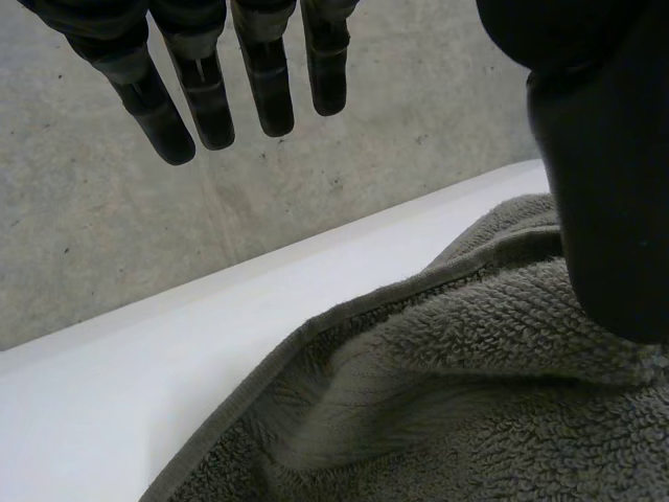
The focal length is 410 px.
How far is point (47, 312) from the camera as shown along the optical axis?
547 mm

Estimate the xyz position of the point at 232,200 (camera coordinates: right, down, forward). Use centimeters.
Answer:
(-16.2, -8.5, 64.6)

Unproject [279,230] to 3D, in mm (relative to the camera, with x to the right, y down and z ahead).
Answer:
(-93, -40, 684)

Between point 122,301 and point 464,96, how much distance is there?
2.421 ft

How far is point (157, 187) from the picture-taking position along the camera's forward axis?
1.955 ft

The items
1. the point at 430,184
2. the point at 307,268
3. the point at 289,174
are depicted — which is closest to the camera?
the point at 307,268

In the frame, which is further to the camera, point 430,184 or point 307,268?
point 430,184

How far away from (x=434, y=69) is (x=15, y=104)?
27.04 inches

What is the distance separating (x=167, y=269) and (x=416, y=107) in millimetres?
539

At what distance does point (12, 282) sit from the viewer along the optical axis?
528mm

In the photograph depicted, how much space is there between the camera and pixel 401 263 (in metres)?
0.438

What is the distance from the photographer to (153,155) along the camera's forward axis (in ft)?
1.937

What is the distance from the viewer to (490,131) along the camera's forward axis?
0.879 m

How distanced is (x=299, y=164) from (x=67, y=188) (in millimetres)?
339

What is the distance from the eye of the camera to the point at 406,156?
0.786 m

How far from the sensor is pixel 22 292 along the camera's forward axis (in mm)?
534

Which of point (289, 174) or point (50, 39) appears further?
point (289, 174)

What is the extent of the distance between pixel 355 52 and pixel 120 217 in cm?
47.8

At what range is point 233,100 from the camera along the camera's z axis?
63.5 centimetres

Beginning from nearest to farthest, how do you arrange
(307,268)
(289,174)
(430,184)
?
1. (307,268)
2. (289,174)
3. (430,184)

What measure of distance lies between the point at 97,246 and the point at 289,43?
1.416 feet

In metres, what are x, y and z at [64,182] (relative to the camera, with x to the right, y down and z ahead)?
(-0.363, -0.096, 0.545)

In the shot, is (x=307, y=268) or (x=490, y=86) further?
(x=490, y=86)
